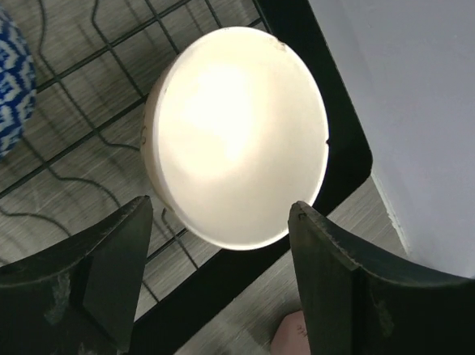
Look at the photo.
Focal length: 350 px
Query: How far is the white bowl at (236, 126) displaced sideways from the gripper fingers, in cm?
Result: right by 1.0cm
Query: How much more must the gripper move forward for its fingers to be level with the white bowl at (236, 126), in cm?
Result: about 8.2cm
